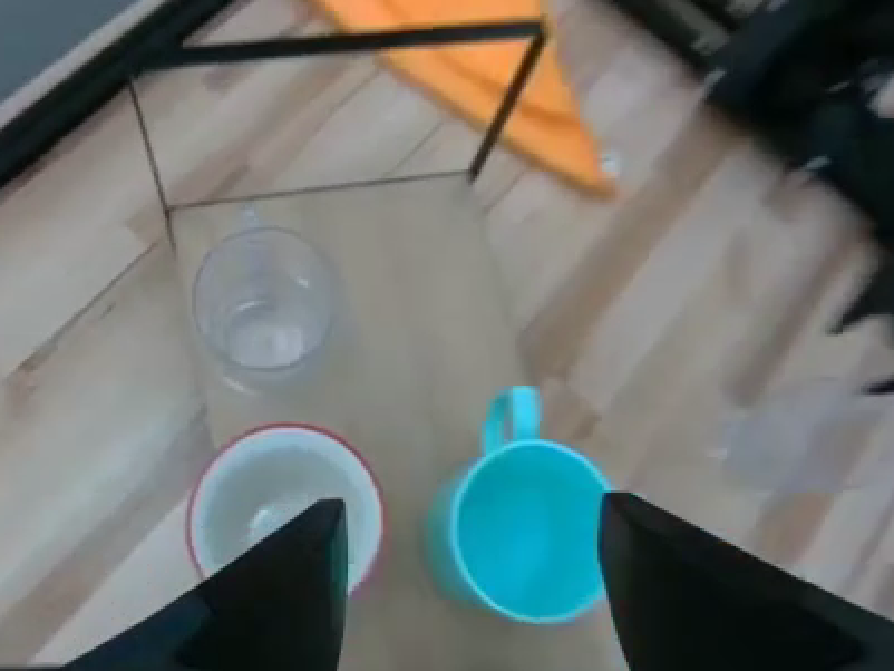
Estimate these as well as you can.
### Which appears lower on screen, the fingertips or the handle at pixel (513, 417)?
The fingertips

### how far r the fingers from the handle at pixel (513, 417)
263 mm

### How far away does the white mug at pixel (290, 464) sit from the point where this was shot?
318 mm

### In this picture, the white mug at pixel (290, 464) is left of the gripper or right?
Left

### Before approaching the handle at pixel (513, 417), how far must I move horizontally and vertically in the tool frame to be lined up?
45 mm to the right and 78 mm down

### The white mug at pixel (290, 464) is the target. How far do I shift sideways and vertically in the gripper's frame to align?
60 mm to the left and 79 mm down

